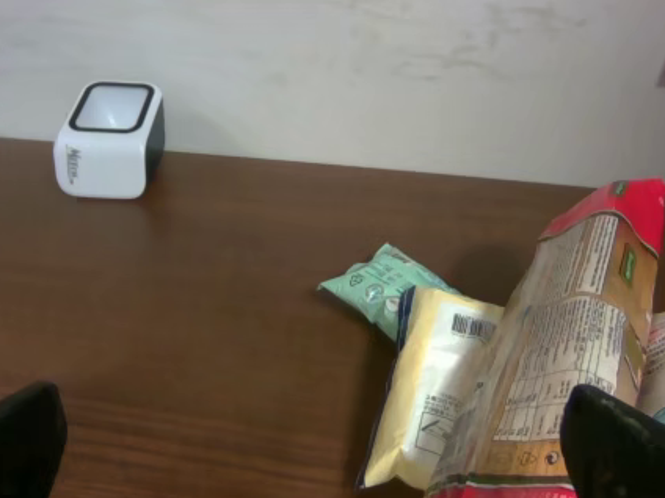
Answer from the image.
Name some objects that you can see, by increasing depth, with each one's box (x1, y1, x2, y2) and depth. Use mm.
yellow plastic packet: [358, 287, 503, 489]; 298 mm
green plastic packet: [320, 243, 458, 340]; 359 mm
white wall thermostat: [53, 81, 165, 199]; 499 mm

